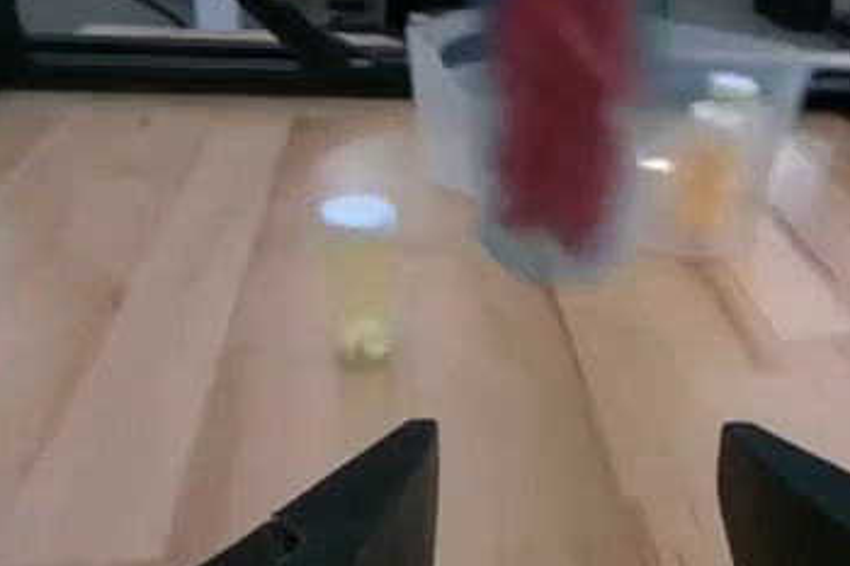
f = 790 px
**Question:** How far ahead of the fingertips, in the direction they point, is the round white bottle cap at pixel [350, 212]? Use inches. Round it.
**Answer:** roughly 7 inches

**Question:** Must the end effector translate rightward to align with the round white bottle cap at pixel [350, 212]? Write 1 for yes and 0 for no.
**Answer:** 0

